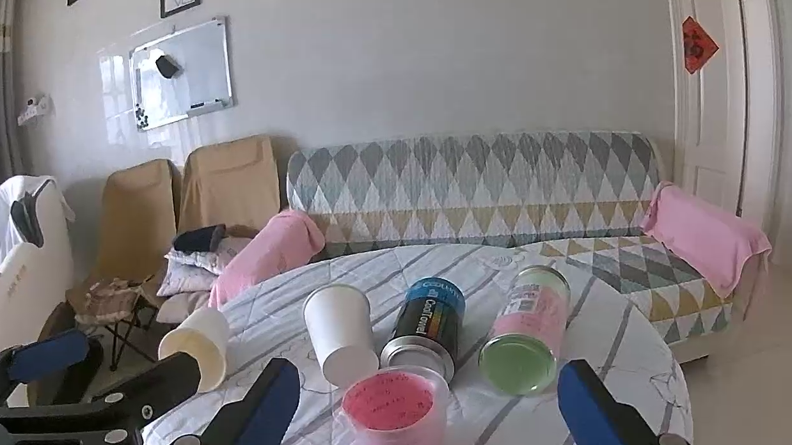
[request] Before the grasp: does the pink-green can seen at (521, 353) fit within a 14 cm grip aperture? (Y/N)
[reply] Y.
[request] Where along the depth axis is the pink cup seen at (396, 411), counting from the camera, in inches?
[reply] Approximately 9.3 in.
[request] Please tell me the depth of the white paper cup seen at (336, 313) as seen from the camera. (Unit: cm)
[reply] Approximately 35.1 cm.
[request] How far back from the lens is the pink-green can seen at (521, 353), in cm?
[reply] Approximately 29.8 cm.
